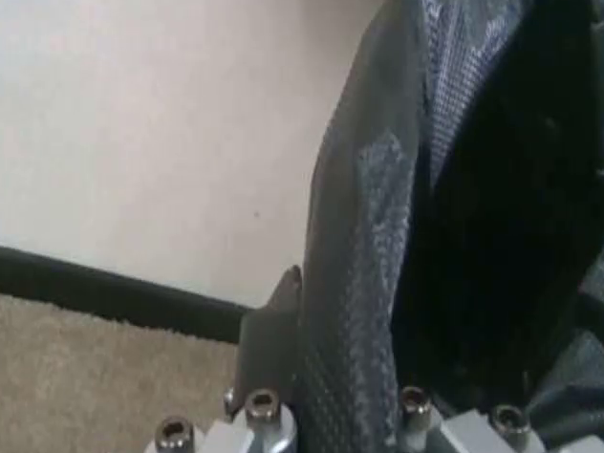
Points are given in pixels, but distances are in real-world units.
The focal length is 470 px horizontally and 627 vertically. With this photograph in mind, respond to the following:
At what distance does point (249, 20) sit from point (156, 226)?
21.2cm

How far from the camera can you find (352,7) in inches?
17.93

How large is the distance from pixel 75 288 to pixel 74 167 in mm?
129

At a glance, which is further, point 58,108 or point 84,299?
point 84,299

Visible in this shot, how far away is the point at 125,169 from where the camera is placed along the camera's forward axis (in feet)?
1.641

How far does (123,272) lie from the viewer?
22.21 inches

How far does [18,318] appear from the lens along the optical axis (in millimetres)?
530

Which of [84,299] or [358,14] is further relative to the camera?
[84,299]

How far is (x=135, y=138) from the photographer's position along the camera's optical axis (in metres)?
0.484

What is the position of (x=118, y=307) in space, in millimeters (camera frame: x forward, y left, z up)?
(580, 236, -78)

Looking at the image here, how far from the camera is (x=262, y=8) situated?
17.42 inches

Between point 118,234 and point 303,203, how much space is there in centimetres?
22.1

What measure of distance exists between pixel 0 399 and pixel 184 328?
8.73 inches

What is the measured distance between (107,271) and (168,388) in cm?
13.2

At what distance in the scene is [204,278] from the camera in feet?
1.944

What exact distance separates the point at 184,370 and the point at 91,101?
0.274 metres

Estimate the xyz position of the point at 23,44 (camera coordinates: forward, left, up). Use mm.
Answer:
(422, 258, 126)

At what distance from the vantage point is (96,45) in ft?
1.424

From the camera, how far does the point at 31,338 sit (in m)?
0.523

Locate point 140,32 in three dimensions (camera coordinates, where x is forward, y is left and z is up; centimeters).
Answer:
(43.5, 15.2, 13.6)

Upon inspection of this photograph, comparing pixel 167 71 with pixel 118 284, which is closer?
pixel 167 71
